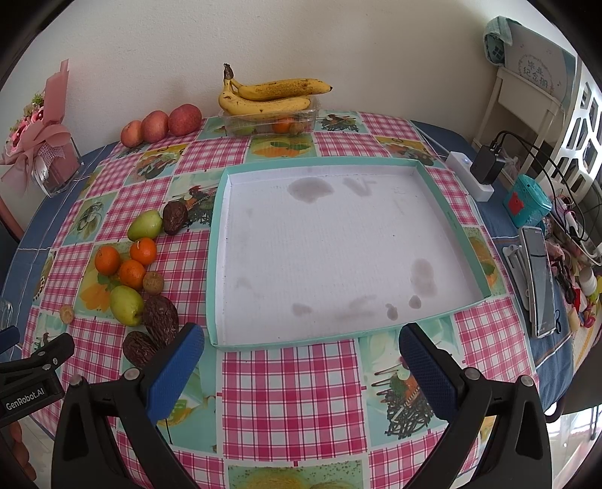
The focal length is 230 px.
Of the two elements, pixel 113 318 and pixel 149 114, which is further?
pixel 149 114

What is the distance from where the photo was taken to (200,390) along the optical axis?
0.559 feet

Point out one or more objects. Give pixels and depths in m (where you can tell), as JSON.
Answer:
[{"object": "shallow teal tray", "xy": [212, 263], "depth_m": 0.214}, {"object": "phone", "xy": [540, 285]}]

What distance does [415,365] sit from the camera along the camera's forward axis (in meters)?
0.08

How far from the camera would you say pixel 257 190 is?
29.8cm

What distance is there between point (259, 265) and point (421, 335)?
18.3 cm

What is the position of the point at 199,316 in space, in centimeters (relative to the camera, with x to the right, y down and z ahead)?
(-10.0, 5.7, 21.1)

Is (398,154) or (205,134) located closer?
(398,154)

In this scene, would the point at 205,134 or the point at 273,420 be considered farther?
the point at 205,134

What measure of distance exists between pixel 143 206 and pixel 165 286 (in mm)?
164

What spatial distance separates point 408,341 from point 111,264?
0.31 m

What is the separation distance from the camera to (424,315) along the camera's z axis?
0.692 ft

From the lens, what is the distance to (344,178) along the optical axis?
31.3 centimetres

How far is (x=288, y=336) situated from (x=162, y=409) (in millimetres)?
151

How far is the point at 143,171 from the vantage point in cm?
34.1

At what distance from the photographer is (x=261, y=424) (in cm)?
15.6

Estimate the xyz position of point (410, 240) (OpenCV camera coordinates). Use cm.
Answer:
(13.5, -2.2, 25.9)

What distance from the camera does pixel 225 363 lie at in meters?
0.19
